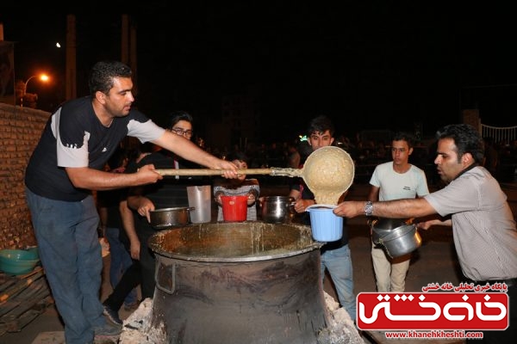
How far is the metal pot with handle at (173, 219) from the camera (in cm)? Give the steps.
Endpoints: (149, 220), (189, 215)
Actual size ≈ 32.5 cm
Size in pixels = sqrt((189 - 149)^2 + (220 - 215)^2) = 40 px
Focal length ≈ 400 px
Distance = focal length * actual size / size in pixels = 400 * 32.5 / 40 = 325.0 cm
